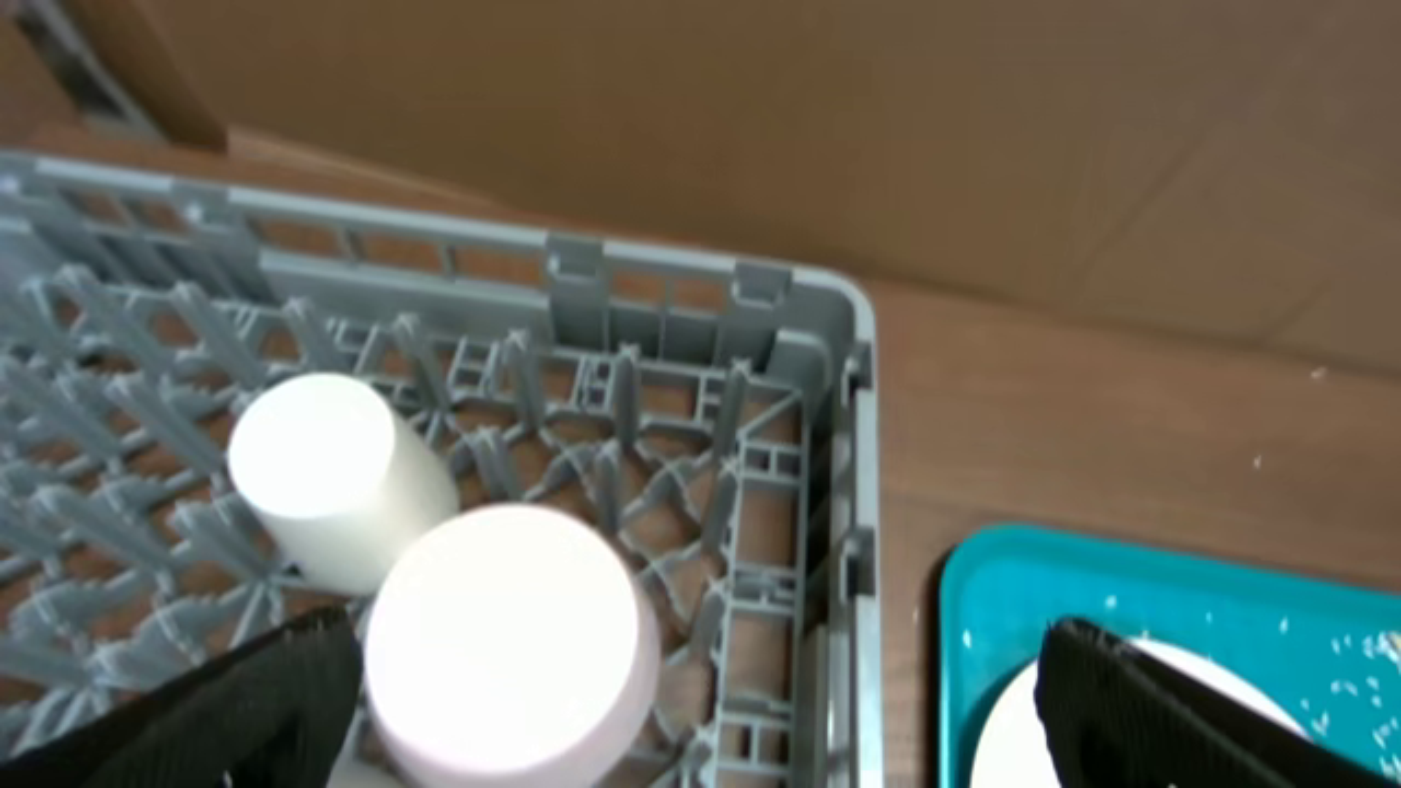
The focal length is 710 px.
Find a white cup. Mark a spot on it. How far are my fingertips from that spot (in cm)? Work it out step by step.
Where the fingertips would meet: pixel (694, 647), depth ≈ 9.5 cm
White cup: pixel (342, 480), depth ≈ 25.5 cm
Ahead = object depth - fingertip depth = 25.5 - 9.5 = 16.0 cm
Right of the fingertips ≈ -12.8 cm
Down from the fingertips ≈ -0.3 cm
Straight-line distance = √(ahead² + right² + down²) = √(16.0² + (-12.8)² + (-0.3)²) = 20.5 cm
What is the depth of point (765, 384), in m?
0.420
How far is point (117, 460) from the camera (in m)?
0.361
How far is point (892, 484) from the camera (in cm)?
41.5
